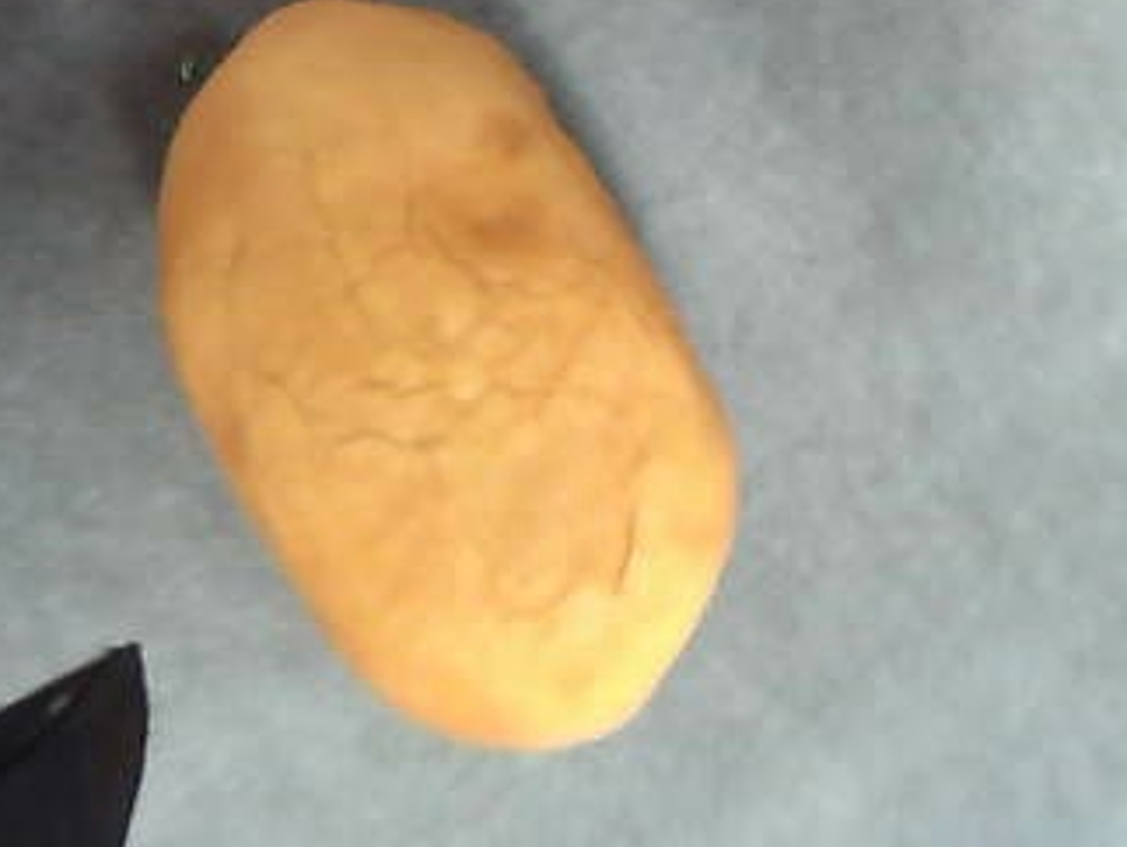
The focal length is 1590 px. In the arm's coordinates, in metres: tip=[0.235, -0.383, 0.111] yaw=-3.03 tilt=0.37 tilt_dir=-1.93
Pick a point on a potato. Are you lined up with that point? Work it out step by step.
Potato: pixel (453, 397)
Where the gripper would land: (611, 604)
Gap right in the image ≈ -0.018 m
Gap up in the image ≈ 0.023 m
Image right, in the arm's axes = (cos(yaw), sin(yaw)) = (cos(-3.03), sin(-3.03)) = (-0.994, -0.111)
Image up, in the arm's axes = (-sin(yaw), cos(yaw)) = (0.111, -0.994)
Move = gap right × image right + gap up × image up = -0.018 × (-0.994, -0.111) + 0.023 × (0.111, -0.994) = (0.020, -0.021) m
Goal = tip + move = (0.235, -0.383) + (0.020, -0.021) = (0.255, -0.404) m
Length of the move = √(0.020² + (-0.021)²) = 0.029 m
Lined up (within 0.02 m)? 0.029 ≥ 0.02, so no
